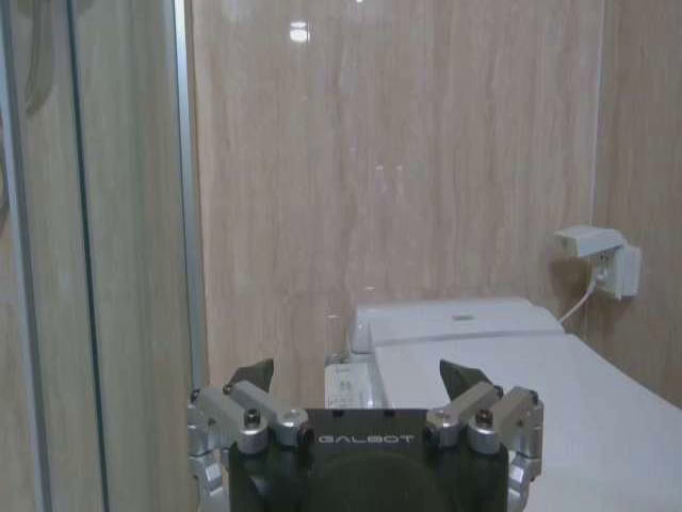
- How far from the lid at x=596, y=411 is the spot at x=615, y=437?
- Around 46 mm.
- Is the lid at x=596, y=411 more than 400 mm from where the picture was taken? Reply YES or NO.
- YES
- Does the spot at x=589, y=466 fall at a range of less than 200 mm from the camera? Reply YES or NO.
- NO
